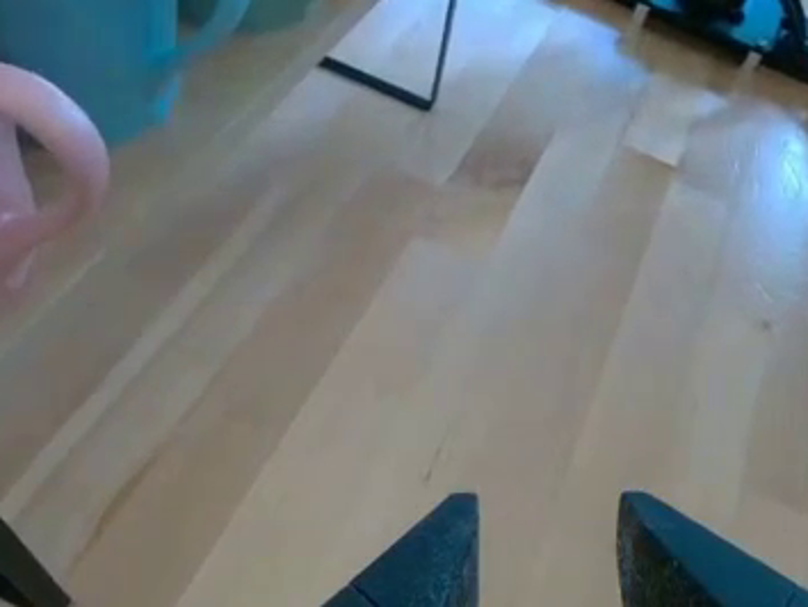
1. For a student exercise: find the displacement, in the gripper frame, from the fingertips to the light blue mug at (83, 21). Give it in centimeters.
12.8 centimetres to the left, 8.5 centimetres up, 14.6 centimetres forward
